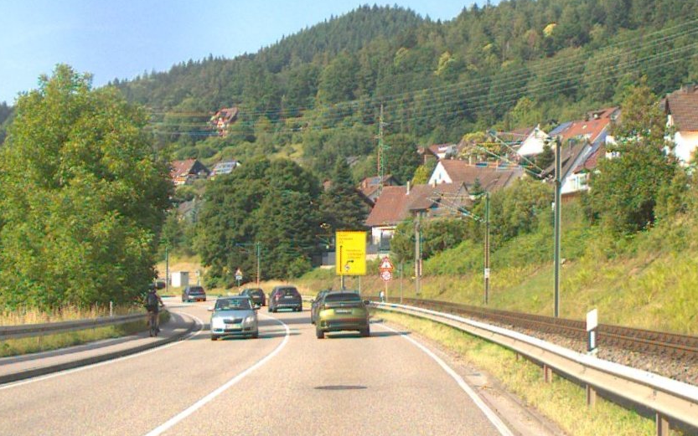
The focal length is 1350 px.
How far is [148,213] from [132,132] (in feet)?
12.7

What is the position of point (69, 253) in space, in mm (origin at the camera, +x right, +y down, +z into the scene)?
(-9865, 1185, 47965)

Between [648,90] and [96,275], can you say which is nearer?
[96,275]

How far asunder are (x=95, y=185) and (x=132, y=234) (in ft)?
24.7

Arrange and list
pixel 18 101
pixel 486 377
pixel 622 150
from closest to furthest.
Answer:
pixel 486 377 < pixel 18 101 < pixel 622 150

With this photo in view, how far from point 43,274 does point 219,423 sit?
3402 cm

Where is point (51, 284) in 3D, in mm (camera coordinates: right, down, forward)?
(-10548, 2257, 48040)

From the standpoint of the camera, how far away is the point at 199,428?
1486 cm

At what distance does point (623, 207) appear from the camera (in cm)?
6884

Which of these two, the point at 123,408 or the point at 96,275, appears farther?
the point at 96,275

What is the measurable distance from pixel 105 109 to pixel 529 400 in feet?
148

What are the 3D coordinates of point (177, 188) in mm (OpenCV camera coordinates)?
(-8237, -1326, 65160)

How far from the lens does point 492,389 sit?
67.0ft

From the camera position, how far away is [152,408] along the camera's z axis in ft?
57.3

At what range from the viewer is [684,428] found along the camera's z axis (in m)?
11.9

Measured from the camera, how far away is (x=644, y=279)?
5632cm

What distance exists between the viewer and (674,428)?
1209 cm

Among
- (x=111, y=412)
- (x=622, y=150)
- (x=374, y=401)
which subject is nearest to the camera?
(x=111, y=412)

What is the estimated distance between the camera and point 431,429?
1452 cm

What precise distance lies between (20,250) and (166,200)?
16.0 meters

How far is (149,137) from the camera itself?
63399 mm

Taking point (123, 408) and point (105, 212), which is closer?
point (123, 408)

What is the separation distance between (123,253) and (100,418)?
3458 cm
